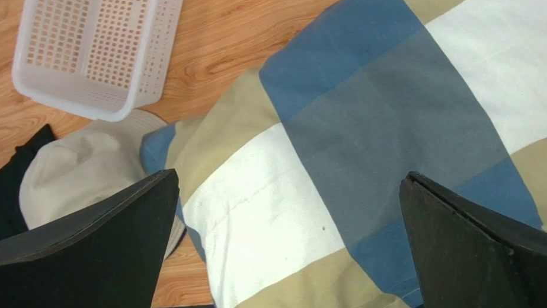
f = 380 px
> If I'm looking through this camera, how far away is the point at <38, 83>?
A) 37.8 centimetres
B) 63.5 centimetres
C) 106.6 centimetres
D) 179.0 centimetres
B) 63.5 centimetres
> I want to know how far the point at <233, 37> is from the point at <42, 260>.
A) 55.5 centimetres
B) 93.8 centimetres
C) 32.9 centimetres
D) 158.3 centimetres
A) 55.5 centimetres
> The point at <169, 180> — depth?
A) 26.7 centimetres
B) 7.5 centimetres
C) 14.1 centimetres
C) 14.1 centimetres
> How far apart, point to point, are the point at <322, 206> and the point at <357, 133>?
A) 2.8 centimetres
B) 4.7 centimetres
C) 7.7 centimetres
C) 7.7 centimetres
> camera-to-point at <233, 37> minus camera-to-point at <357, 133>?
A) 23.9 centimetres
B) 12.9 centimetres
A) 23.9 centimetres
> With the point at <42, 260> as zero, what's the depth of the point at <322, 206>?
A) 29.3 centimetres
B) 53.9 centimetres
A) 29.3 centimetres
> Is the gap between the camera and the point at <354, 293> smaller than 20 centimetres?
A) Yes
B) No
B) No
